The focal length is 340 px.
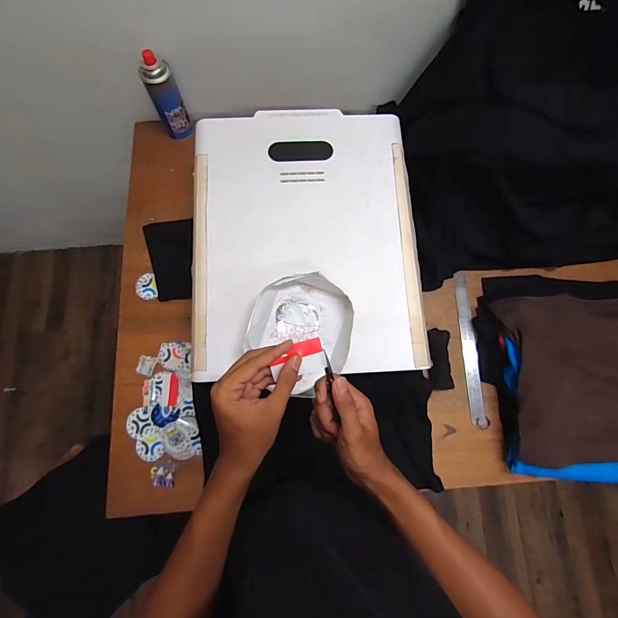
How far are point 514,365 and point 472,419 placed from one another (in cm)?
14.0

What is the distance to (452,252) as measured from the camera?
73.7 centimetres

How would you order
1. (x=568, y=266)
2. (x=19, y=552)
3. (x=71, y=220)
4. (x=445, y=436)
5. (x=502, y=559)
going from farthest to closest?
(x=71, y=220) → (x=502, y=559) → (x=19, y=552) → (x=568, y=266) → (x=445, y=436)

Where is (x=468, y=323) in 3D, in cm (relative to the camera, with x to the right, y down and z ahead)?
(35.5, 3.3, 75.3)

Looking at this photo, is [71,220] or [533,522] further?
[71,220]

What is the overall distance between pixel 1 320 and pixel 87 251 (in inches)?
17.95

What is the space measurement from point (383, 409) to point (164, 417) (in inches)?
17.50

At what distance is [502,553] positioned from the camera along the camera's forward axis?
134.9 cm

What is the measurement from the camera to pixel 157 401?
2.283 ft

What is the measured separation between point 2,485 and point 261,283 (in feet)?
5.004

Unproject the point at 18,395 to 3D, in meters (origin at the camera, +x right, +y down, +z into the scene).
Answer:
(-1.196, 0.359, 1.421)

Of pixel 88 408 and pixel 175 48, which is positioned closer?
pixel 175 48

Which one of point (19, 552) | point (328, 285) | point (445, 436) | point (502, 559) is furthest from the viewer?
point (502, 559)

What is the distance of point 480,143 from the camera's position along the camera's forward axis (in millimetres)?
591

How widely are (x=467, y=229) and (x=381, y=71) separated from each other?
426 millimetres

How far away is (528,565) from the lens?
1340 millimetres

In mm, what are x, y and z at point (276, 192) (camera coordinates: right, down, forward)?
(-59, -216, 636)

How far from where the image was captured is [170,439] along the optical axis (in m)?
0.676

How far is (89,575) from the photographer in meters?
1.286

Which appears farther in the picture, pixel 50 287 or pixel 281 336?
pixel 50 287

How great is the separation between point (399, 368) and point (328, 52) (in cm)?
71.5

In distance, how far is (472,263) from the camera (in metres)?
0.744

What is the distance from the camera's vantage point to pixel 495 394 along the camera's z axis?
0.716 meters
